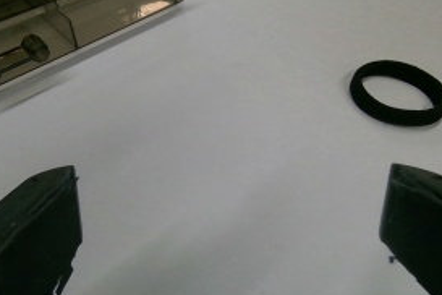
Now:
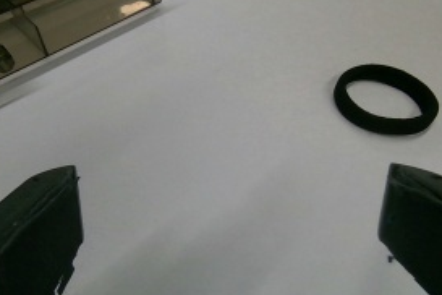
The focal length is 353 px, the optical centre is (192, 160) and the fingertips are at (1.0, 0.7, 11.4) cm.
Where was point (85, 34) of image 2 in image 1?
[112, 29]
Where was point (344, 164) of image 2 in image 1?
[360, 152]
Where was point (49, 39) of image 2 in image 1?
[79, 33]
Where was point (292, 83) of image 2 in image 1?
[309, 77]
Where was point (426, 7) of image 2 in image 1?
[435, 8]
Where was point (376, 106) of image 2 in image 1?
[390, 98]
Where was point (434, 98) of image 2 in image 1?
out of view
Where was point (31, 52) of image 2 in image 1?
[63, 45]
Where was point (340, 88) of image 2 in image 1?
[356, 82]
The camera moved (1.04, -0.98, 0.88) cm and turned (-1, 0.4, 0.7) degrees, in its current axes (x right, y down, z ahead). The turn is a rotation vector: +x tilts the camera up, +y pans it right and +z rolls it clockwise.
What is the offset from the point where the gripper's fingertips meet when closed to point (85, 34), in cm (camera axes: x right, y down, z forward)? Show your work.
Match in image 1: (112, 29)
Lens distortion: small
Corrected for the turn = (112, 29) rotated by (1, -0.4, -0.7) degrees = (107, 23)
Shift in x = 107 − 85 = 22 px
Pixels from centre = 107 − 192 = -85 px
Depth = (focal length × move right − pixels from centre × move ahead) ÷ shift = (353 × 1.04 − (-85) × 0.88) ÷ 22 = (367.12 − (-74.8)) ÷ 22 = 441.92 ÷ 22 = 20.1 cm
Right of the camera = (x − centre x) × depth ÷ focal length = (85 − 192) × 20.1 ÷ 353 = -6.1 cm
Down from the camera = (y − centre y) × depth ÷ focal length = (34 − 160) × 20.1 ÷ 353 = -7.2 cm
From the fingertips = (right, down, depth) − fingertips = (-6.1, -7.2, 20.1) − (1.0, 0.7, 11.4) = (-7.1, -7.9, 8.7) cm
Is that point where the fingertips would close? no
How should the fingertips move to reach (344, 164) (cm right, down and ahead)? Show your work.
Match in image 1: (360, 152)
Lens distortion: small
Corrected for the turn = (360, 152) rotated by (1, -0.4, -0.7) degrees = (357, 144)
Shift in y = 144 − 164 = -20 px
Pixels from centre = 144 − 160 = -16 px
Depth = (focal length × move down − pixels from centre × move ahead) ÷ shift = (353 × (-0.98) − (-16) × 0.88) ÷ (-20) = (-345.94 − (-14.08)) ÷ (-20) = -331.86 ÷ (-20) = 16.6 cm
Right of the camera = (x − centre x) × depth ÷ focal length = (344 − 192) × 16.6 ÷ 353 = 7.1 cm
Down from the camera = (y − centre y) × depth ÷ focal length = (164 − 160) × 16.6 ÷ 353 = 0.2 cm
From the fingertips = (right, down, depth) − fingertips = (7.1, 0.2, 16.6) − (1.0, 0.7, 11.4) = (6.1, -0.5, 5.2) cm
Is that point where the fingertips would close? no
